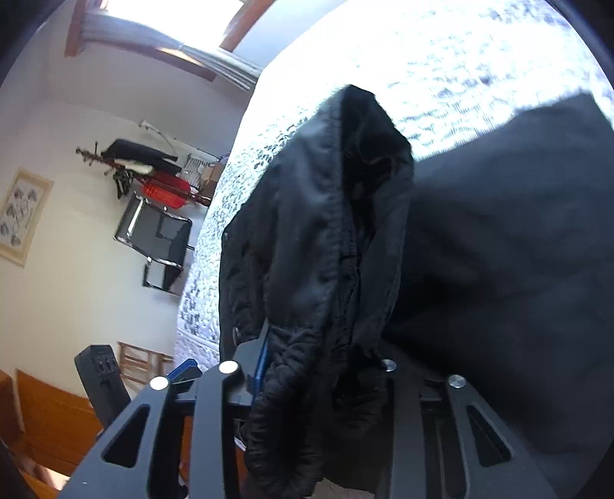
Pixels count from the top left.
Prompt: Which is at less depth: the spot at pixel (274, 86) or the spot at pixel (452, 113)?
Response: The spot at pixel (452, 113).

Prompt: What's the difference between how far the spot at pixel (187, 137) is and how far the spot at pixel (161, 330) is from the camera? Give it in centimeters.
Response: 39.5cm.

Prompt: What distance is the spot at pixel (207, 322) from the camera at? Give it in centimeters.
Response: 45.5cm.

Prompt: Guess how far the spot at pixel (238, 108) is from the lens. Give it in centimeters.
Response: 200.3cm.

